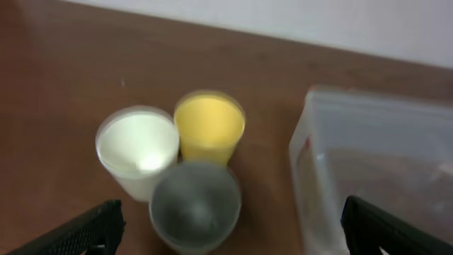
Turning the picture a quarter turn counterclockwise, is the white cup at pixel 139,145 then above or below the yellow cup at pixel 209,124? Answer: Below
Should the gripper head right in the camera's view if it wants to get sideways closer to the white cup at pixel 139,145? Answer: No
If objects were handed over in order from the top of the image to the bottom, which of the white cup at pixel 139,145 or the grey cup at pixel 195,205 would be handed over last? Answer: The grey cup
